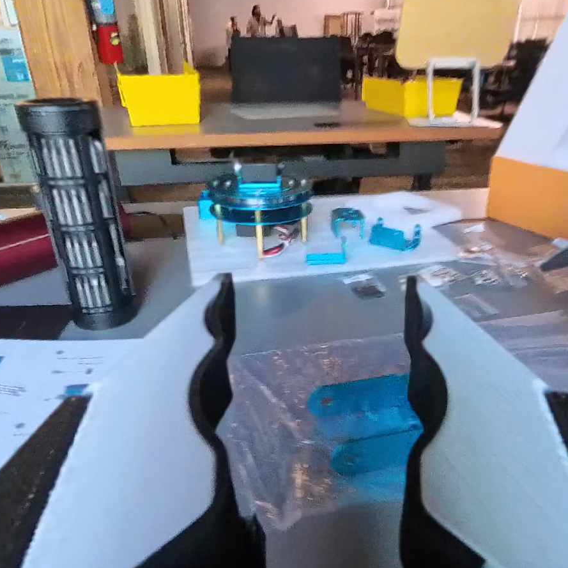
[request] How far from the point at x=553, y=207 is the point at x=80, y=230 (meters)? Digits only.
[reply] 0.53
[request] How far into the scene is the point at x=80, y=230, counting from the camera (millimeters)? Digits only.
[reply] 428
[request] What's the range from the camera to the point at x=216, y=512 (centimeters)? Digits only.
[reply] 7
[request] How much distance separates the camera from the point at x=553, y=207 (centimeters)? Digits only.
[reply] 62
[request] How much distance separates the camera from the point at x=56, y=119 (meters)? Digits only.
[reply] 0.40
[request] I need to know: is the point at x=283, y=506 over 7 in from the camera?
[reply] Yes.
